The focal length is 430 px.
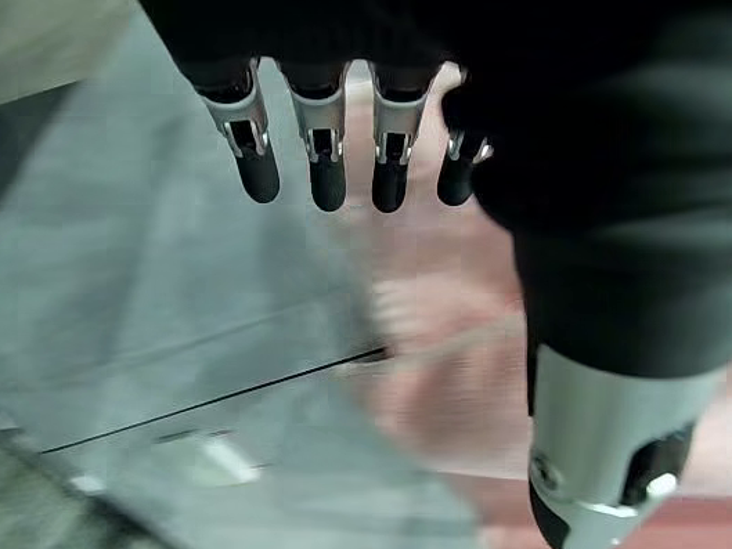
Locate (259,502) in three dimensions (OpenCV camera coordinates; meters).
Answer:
(-0.110, 0.237, 0.441)

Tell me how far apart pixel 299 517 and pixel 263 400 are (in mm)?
186

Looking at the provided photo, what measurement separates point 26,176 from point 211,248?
0.379ft

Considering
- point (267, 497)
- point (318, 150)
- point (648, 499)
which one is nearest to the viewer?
point (648, 499)

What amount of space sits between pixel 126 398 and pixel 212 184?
261mm

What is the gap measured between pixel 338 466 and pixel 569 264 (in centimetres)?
34.1

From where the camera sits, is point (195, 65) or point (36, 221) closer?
point (195, 65)

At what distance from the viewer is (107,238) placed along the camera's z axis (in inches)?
10.72

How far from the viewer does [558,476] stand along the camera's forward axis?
66mm

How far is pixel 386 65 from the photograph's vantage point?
0.070 m

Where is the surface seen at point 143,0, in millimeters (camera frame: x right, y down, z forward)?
(-33, -40, 67)

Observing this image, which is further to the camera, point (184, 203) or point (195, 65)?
point (184, 203)

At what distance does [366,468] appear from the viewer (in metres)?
0.346

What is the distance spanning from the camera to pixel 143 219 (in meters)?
0.254

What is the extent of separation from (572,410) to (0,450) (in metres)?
0.811

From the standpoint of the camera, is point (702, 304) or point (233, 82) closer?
point (702, 304)

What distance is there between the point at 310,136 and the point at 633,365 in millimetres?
119

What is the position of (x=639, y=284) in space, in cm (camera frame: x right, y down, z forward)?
(3.9, 0.1, 6.1)

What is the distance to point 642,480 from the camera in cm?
5.7

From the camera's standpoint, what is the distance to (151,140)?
0.723ft

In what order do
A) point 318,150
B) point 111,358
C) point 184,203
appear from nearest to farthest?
point 318,150, point 184,203, point 111,358

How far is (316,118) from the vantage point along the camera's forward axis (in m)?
0.142

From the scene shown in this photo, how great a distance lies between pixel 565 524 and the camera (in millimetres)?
72
